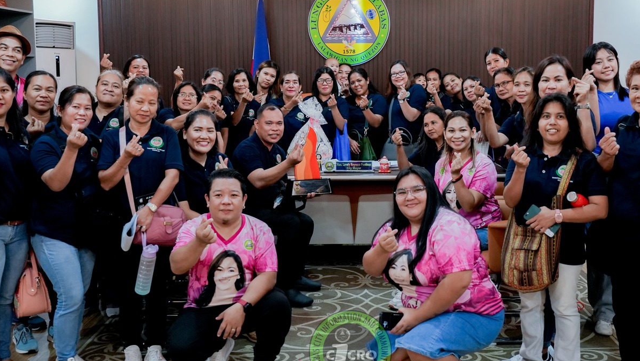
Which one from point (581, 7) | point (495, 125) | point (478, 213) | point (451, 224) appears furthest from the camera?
point (581, 7)

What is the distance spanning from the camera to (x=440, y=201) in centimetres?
268

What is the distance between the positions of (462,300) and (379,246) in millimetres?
451

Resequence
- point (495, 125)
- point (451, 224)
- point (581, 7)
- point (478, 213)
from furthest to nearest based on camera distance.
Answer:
point (581, 7) > point (495, 125) > point (478, 213) > point (451, 224)

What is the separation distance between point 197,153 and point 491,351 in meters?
2.00

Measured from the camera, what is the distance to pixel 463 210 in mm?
3420

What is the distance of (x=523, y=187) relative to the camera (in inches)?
108

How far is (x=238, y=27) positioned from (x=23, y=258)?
16.6ft

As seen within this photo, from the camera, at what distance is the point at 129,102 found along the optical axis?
10.4ft

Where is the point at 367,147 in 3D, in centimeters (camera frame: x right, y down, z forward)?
(41, -28, 517)

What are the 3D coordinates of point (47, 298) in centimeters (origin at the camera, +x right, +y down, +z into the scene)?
(-130, 56, 302)

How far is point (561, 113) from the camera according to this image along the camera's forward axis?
2.64 metres

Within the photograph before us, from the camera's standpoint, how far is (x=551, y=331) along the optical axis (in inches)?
126

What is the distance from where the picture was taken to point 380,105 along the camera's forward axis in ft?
18.0

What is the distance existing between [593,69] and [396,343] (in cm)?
215

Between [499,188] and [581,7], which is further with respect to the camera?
[581,7]

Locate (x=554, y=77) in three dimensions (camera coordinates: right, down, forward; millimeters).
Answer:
(1269, -556, 3206)

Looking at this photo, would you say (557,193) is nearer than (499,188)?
Yes

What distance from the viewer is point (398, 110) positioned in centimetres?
516

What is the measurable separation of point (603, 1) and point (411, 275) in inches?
242

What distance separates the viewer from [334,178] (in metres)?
4.49

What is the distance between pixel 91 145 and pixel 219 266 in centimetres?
100

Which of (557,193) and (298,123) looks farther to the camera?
(298,123)
